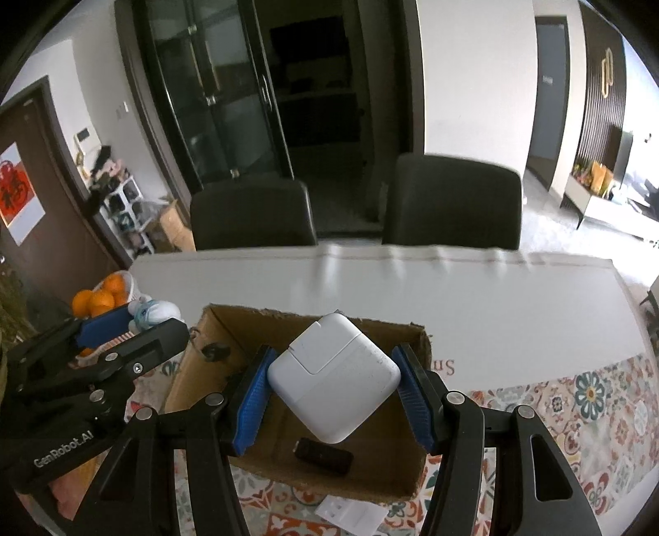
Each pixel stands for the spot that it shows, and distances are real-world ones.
The point at (251, 156) and the point at (363, 100) sit about 28.6 in from each other.
Along the camera's viewing axis, the point at (457, 214) is 23.2 in out.
In this photo, of the point at (251, 156) and the point at (159, 271), the more distant one is the point at (251, 156).
Taking depth into account, the point at (174, 393) and the point at (312, 413) are 7.6 in apart.
Of the point at (252, 123) and the point at (312, 413), nearest the camera position is the point at (312, 413).
The point at (363, 100) appears at a camera distance of 43.9 in.
Straight-line distance, the point at (159, 271) to the point at (252, 123): 40.4 in.
